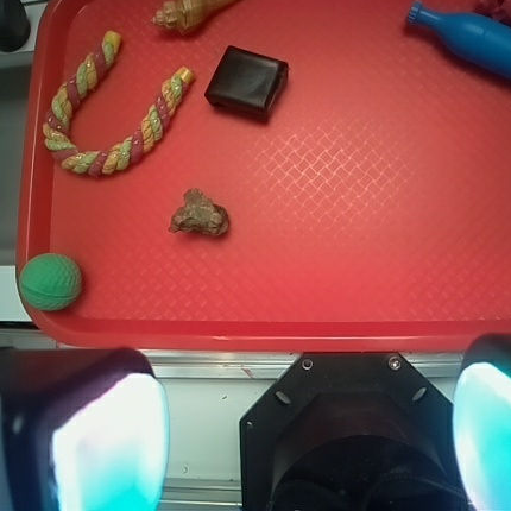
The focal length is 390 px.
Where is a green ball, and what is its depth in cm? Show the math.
Location: (50, 276)
Edges: (19, 282), (81, 282)
Span in the image = 81 - 19 = 62 px
True span ≈ 4.1 cm
Distance = focal length · true span / span in the image = 390 · 4.1 / 62 = 25.8 cm
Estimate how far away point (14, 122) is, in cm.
32.8
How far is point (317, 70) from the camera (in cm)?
31.2
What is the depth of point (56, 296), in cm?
27.5
